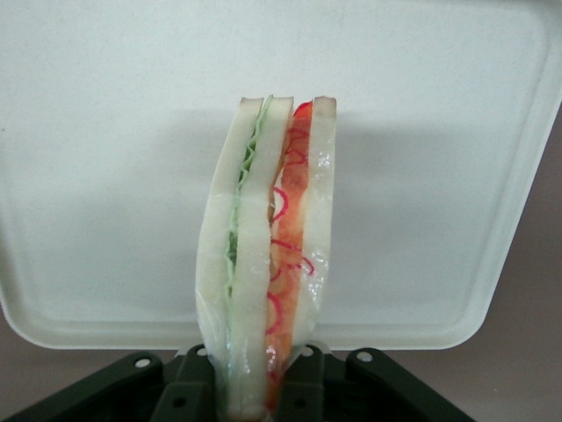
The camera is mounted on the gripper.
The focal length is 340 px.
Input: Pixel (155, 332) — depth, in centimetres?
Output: 27.8
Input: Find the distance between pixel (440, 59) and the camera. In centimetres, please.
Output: 21.1
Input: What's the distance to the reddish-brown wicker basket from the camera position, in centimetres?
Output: Not in the image
